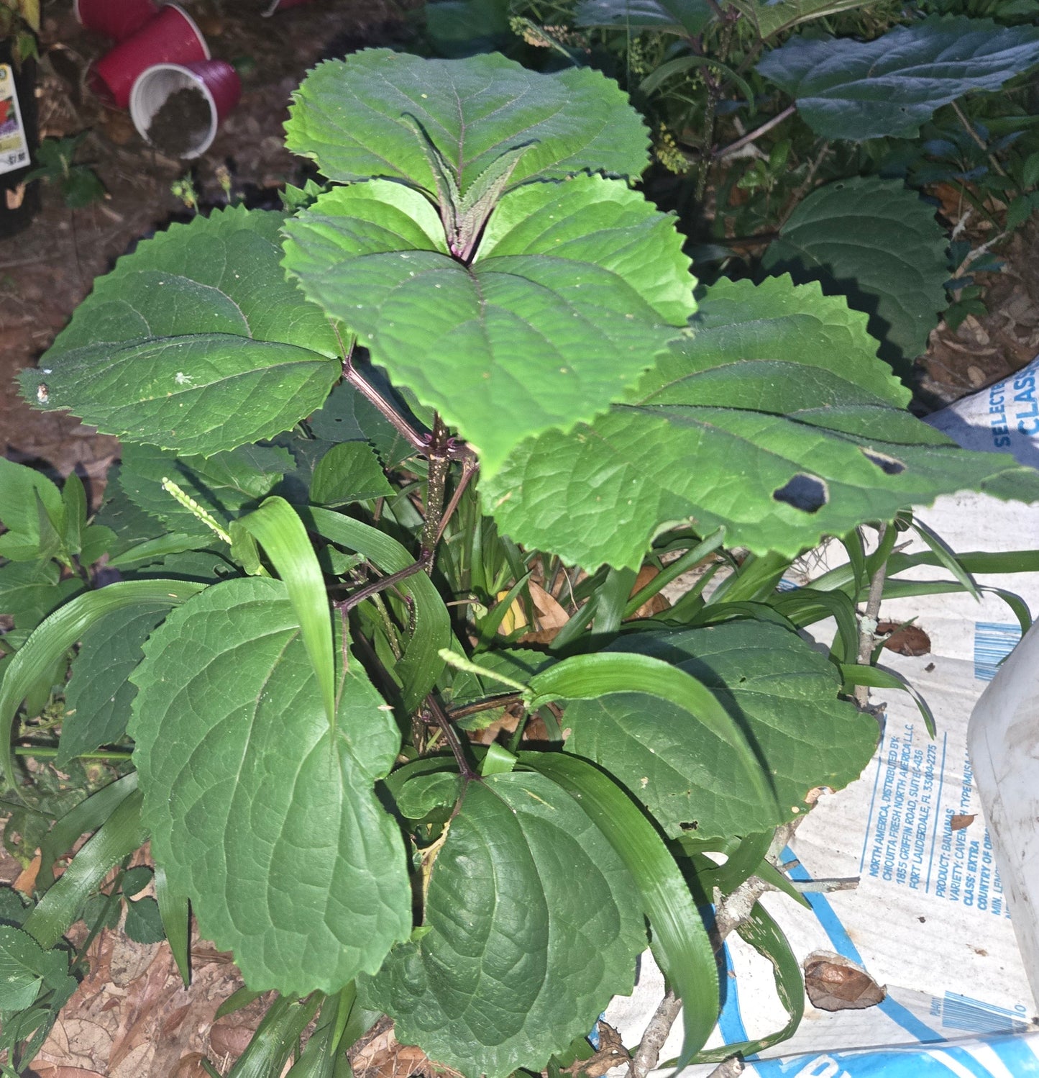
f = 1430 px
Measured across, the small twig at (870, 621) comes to 8mm.
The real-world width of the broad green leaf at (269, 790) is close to 104mm.
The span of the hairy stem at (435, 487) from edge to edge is 7mm.
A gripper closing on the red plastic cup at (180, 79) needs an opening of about 98mm.
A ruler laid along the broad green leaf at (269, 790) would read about 165mm.
